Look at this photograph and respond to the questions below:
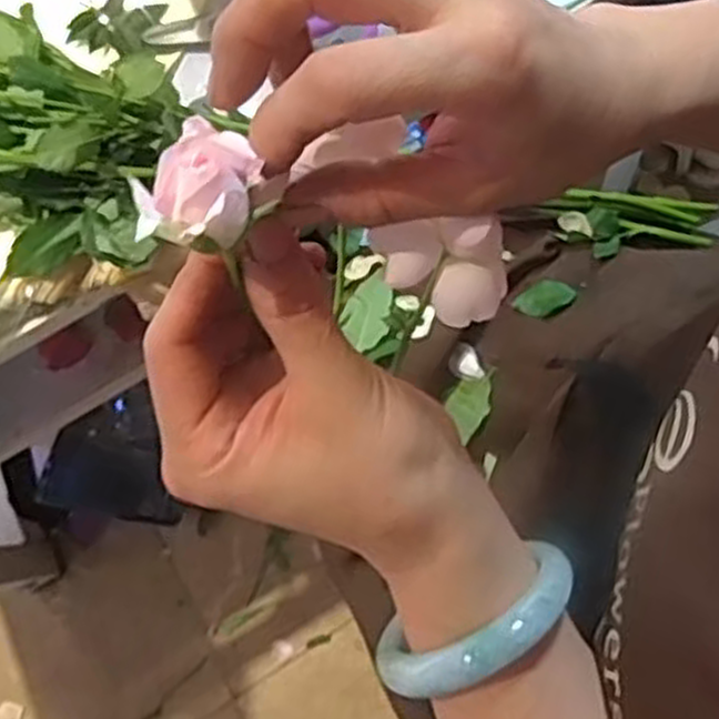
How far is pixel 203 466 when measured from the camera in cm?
26.0

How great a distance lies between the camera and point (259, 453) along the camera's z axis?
260mm

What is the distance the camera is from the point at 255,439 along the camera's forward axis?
0.261 m

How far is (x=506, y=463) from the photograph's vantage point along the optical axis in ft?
1.916

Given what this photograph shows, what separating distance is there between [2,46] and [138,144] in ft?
0.331

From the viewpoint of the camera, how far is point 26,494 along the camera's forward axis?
135.9cm

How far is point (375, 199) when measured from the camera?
230 mm

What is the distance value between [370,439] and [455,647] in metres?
0.079

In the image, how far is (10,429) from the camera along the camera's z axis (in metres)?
0.744

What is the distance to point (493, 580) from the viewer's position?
291 mm

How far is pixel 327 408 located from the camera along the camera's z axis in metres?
0.254

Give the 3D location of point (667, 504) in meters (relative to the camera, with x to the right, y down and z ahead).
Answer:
(0.102, 0.045, 0.303)

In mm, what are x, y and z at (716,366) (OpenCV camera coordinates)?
(128, 1, 316)

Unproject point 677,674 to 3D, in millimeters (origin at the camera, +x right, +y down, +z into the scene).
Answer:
(92, 87, 274)
